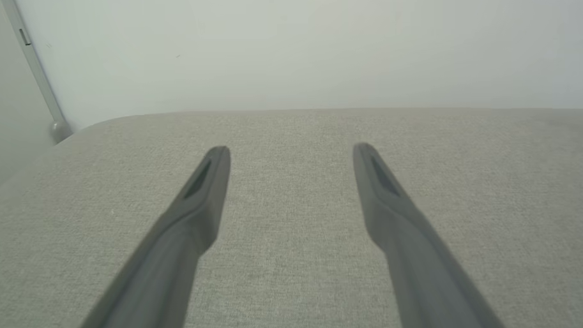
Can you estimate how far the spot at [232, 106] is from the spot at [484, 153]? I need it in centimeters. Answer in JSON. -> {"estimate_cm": 55.4}
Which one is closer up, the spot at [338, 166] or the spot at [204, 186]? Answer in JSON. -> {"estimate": "spot at [204, 186]"}
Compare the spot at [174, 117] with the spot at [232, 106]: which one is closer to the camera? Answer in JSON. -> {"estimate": "spot at [174, 117]"}
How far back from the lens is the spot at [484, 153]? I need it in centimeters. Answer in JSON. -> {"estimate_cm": 35.7}
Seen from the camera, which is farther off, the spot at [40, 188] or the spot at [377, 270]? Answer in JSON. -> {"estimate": "spot at [40, 188]"}
